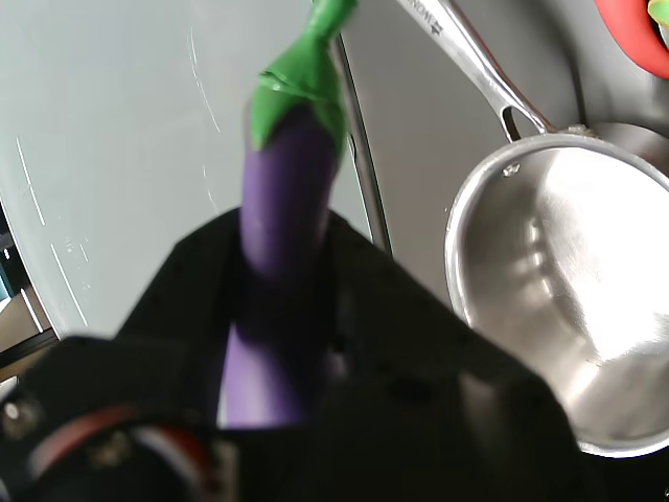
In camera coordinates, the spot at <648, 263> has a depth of 254mm.
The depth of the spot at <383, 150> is 502mm.
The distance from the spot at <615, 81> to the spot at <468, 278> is 183mm.
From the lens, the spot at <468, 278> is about 313mm away.
